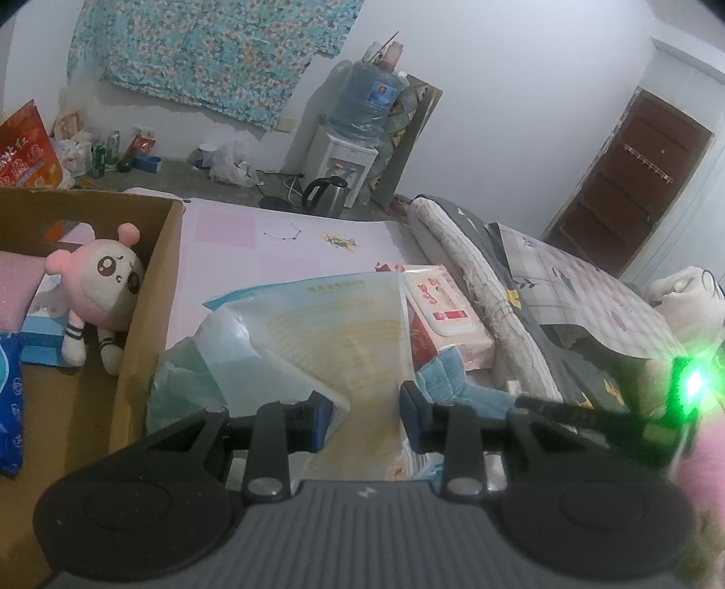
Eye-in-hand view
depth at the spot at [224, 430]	8.5 cm
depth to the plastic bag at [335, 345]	13.5 cm
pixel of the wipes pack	[447, 313]
